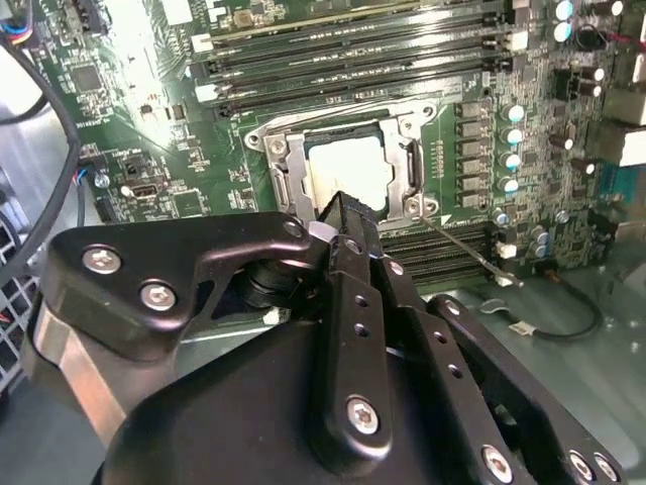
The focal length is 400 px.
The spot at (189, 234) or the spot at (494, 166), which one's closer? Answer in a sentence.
It's the spot at (189, 234).

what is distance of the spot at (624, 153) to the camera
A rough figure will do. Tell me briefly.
0.20m, roughly.

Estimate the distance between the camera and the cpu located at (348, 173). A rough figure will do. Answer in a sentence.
The cpu located at (348, 173) sits about 0.22m away.

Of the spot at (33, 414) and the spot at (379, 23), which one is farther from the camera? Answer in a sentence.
That's the spot at (33, 414).

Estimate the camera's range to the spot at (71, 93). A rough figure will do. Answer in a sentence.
It's 0.20m away.

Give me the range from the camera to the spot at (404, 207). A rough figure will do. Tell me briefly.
Estimated at 0.24m.

